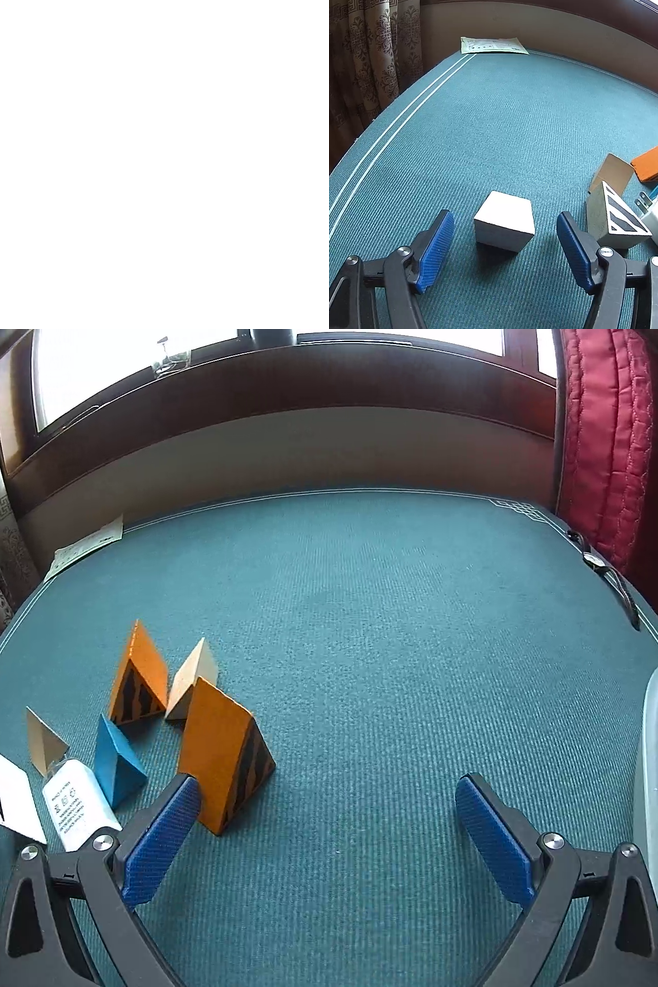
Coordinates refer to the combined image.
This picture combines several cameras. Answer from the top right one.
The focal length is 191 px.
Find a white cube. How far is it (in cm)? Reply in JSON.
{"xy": [503, 226], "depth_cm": 9.4}
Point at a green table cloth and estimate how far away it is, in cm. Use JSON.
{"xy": [503, 127], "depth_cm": 19.4}
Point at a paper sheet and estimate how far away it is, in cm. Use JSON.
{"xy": [493, 46], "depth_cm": 36.5}
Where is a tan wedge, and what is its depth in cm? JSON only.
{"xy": [612, 173], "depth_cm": 14.4}
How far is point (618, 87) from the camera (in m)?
0.324
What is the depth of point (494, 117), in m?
0.203
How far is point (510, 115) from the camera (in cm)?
20.9
